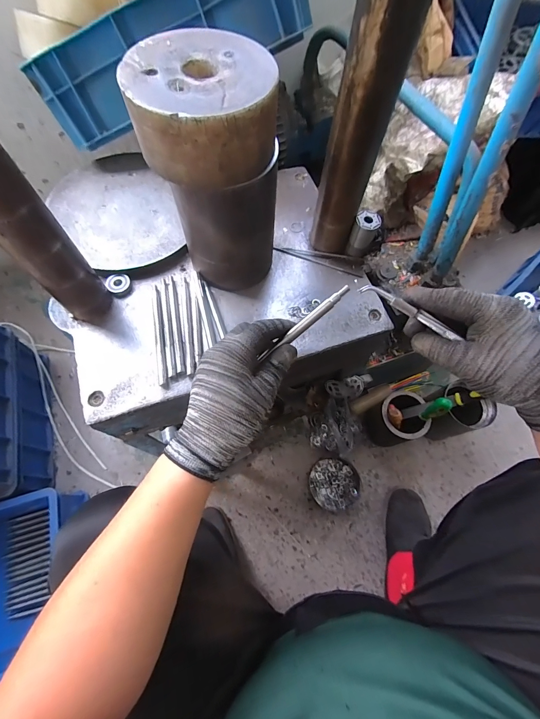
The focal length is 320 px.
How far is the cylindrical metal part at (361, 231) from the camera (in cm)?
50.8
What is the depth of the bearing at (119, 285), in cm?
49.1
